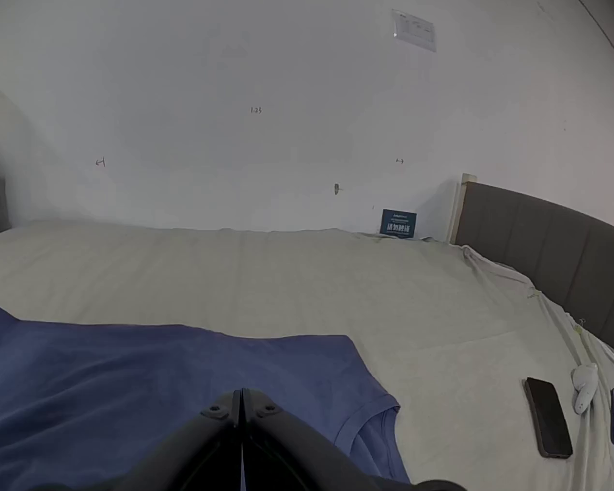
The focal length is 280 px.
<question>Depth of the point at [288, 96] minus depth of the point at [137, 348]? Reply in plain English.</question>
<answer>Behind the point at [137, 348], at a greater camera distance, sits the point at [288, 96], by 676 millimetres.</answer>
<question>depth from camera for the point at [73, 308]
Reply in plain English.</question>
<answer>In camera coordinates, the point at [73, 308] has a depth of 349 millimetres.</answer>
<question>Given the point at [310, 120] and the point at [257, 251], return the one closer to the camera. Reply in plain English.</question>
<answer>Between the point at [257, 251] and the point at [310, 120], the nearer to the camera turns out to be the point at [257, 251].</answer>
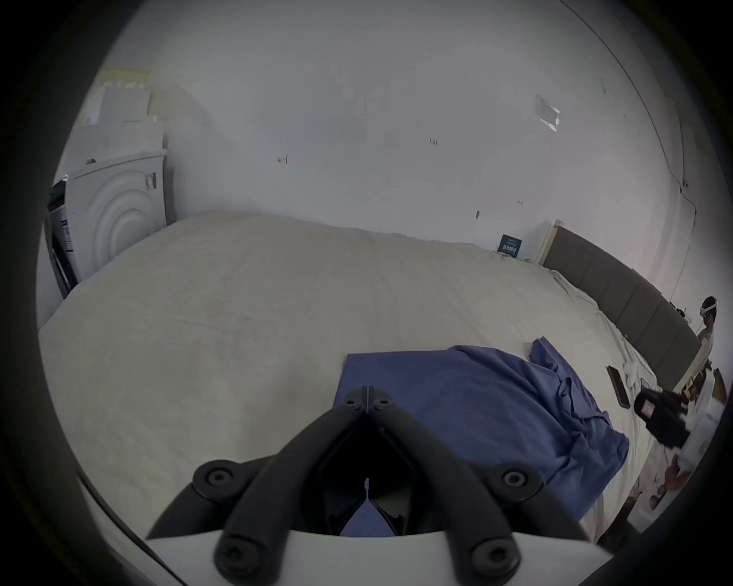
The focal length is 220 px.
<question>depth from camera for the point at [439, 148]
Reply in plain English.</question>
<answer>In camera coordinates, the point at [439, 148] has a depth of 812 millimetres.</answer>
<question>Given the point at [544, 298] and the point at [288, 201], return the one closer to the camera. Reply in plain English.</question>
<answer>Between the point at [288, 201] and the point at [544, 298], the nearer to the camera turns out to be the point at [544, 298].</answer>
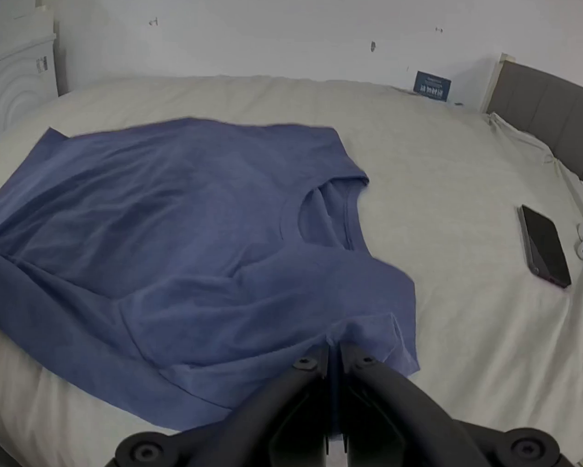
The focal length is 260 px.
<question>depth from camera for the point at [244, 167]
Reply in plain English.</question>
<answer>In camera coordinates, the point at [244, 167] has a depth of 321 millimetres.</answer>
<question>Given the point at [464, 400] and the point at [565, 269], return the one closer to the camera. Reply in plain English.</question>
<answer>Between the point at [565, 269] and the point at [464, 400], the nearer to the camera turns out to be the point at [464, 400].</answer>
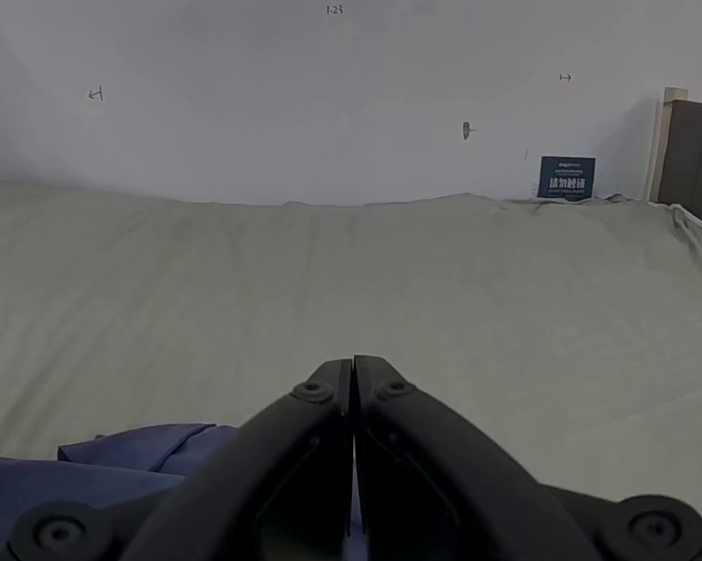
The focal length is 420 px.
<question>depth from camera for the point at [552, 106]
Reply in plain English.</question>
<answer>In camera coordinates, the point at [552, 106] has a depth of 940 millimetres.</answer>
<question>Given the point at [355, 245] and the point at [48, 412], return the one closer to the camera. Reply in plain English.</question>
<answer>Between the point at [48, 412] and the point at [355, 245], the nearer to the camera turns out to be the point at [48, 412].</answer>
